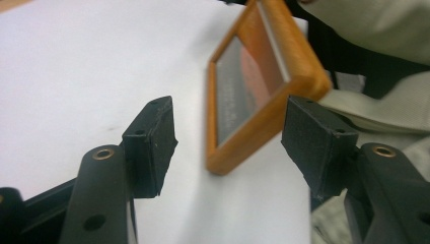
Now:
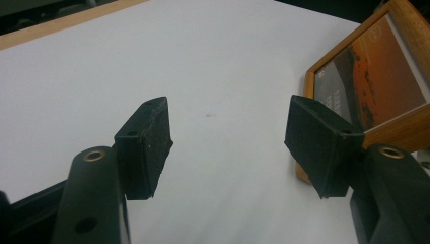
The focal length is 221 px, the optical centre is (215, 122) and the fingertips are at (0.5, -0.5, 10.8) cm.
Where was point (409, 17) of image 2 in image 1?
[270, 3]
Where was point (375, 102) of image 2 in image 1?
[255, 85]
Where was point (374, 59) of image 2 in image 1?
[253, 44]
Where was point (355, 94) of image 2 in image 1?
[242, 80]
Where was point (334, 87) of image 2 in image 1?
[228, 76]
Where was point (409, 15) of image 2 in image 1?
[271, 2]
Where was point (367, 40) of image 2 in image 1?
[248, 26]
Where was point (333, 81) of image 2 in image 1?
[227, 70]
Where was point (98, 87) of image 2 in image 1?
out of view
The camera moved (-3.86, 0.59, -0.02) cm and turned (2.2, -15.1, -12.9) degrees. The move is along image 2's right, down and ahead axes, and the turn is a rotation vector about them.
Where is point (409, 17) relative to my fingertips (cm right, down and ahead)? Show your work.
In image 1: (270, 3)
Lens distortion: small
With the camera's turn undone = (270, 3) rotated by (-2.2, 15.1, 12.9) degrees = (364, 23)
Parallax in x = 364 - 409 = -45 px
Pixels from centre = 364 - 215 = 149 px
Depth = (focal length * move right - pixels from centre * move ahead) / parallax = (221 * (-3.86) - 149 * (-0.02)) / (-45) = (-853.06 - (-2.98)) / (-45) = -850.08 / (-45) = 18.9 cm
Right of the camera = (x - centre x) * depth / focal length = (409 - 215) * 18.9 / 221 = 16.6 cm
Down from the camera = (y - centre y) * depth / focal length = (17 - 122) * 18.9 / 221 = -9.0 cm
Offset = (right, down, depth) - fingertips = (16.6, -9.0, 18.9) - (0.5, -0.5, 10.8) = (16.1, -8.5, 8.1) cm
Between the fingers? no
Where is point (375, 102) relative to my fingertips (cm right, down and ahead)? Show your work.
In image 1: (255, 85)
Lens distortion: small
With the camera's turn undone = (255, 85) rotated by (-2.2, 15.1, 12.9) degrees = (326, 108)
Parallax in x = 326 - 375 = -49 px
Pixels from centre = 326 - 215 = 111 px
Depth = (focal length * move right - pixels from centre * move ahead) / parallax = (221 * (-3.86) - 111 * (-0.02)) / (-49) = (-853.06 - (-2.22)) / (-49) = -850.84 / (-49) = 17.4 cm
Right of the camera ~ 12.8 cm
Down from the camera ~ -1.6 cm
Offset = (right, down, depth) - fingertips = (12.8, -1.6, 17.4) - (0.5, -0.5, 10.8) = (12.3, -1.1, 6.6) cm
Between the fingers? no
